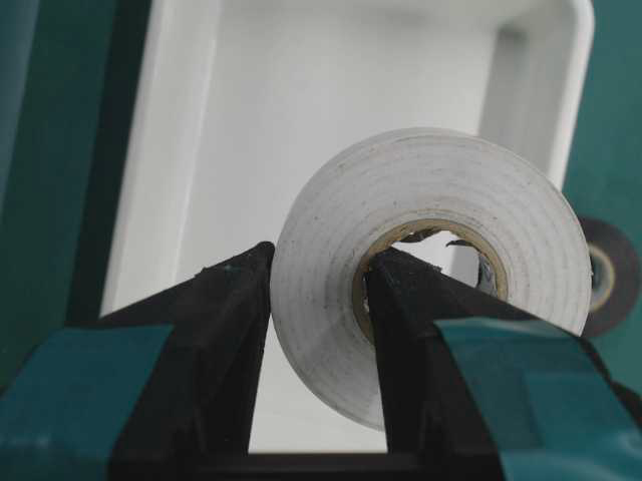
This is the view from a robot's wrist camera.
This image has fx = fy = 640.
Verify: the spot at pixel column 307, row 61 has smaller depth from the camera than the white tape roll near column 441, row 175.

no

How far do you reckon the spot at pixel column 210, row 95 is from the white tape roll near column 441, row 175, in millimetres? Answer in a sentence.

The vector from the spot at pixel column 210, row 95 to the white tape roll near column 441, row 175 has a length of 268 millimetres.

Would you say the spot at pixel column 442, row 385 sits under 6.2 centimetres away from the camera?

no

